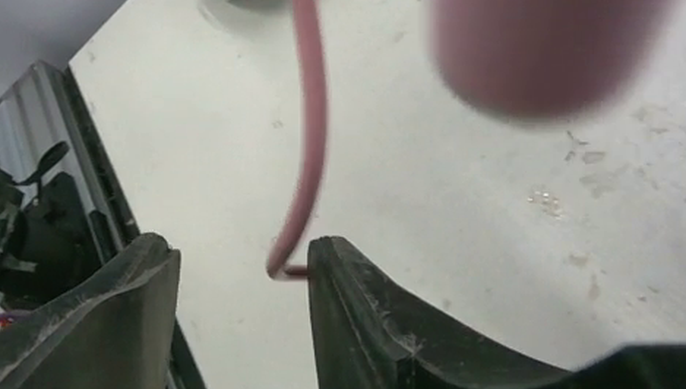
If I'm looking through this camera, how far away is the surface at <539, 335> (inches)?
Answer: Around 12.7 inches.
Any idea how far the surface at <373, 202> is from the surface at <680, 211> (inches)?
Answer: approx 6.2 inches
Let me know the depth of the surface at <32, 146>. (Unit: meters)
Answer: That's 0.603 meters.
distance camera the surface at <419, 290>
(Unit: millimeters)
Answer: 361 millimeters or so.
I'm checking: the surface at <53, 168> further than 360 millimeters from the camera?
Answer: Yep
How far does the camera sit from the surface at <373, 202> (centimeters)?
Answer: Approximately 39.6 centimeters.
